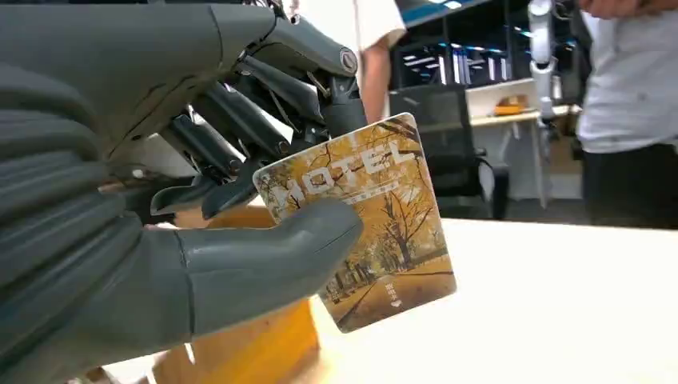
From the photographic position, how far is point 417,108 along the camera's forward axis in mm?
1591

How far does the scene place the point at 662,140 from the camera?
56.5 cm

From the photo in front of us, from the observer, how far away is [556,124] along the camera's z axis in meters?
1.831

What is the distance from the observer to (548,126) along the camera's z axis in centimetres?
176.3

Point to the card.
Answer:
(369, 220)
